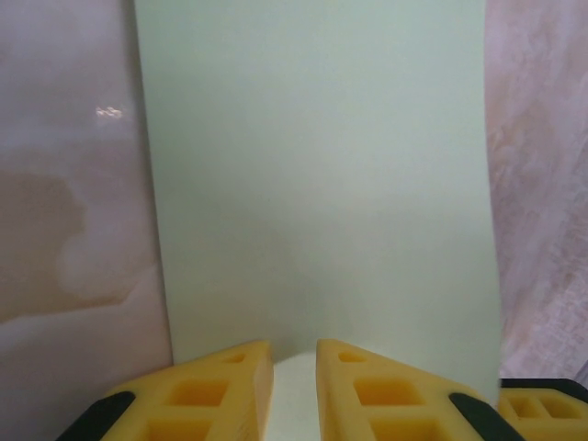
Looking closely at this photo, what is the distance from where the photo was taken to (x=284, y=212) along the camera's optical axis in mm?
84

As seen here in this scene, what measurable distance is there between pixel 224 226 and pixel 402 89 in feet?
0.20

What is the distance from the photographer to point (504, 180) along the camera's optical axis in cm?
15.1

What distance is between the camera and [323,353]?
0.265 ft

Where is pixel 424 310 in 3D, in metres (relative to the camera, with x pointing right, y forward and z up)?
(0.051, 0.136, -0.033)

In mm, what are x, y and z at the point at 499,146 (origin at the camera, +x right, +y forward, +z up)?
(83, 140, 30)

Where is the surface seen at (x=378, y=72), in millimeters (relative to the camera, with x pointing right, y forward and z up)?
(23, 90, 38)

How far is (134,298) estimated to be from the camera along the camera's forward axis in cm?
6.8

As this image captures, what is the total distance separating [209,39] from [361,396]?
0.07m

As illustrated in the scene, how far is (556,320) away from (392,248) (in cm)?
24.9

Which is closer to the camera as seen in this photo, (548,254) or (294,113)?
(294,113)

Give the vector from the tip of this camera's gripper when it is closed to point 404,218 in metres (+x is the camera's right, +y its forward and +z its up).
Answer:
(0.036, 0.019, 0.036)

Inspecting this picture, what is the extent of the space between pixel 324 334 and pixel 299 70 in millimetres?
71

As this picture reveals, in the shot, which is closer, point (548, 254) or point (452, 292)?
point (452, 292)

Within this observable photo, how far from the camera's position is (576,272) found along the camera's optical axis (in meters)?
0.28

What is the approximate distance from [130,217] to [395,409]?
56 millimetres

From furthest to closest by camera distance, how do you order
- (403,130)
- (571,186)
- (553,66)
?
(571,186) → (553,66) → (403,130)

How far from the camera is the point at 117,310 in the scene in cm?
6.7

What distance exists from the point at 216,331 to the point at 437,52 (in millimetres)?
95

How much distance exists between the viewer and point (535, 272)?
212 mm

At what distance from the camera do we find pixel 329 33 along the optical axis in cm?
7.8

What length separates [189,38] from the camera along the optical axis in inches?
2.39

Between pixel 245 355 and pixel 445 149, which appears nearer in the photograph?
pixel 245 355

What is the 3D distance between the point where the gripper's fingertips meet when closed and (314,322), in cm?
1.1

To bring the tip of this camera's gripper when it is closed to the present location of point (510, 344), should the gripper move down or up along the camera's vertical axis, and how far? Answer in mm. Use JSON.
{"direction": "down", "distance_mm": 41}

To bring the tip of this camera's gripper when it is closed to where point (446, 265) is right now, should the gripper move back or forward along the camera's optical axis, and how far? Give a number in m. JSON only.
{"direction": "forward", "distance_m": 0.045}

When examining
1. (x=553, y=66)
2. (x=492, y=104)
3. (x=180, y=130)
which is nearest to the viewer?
(x=180, y=130)
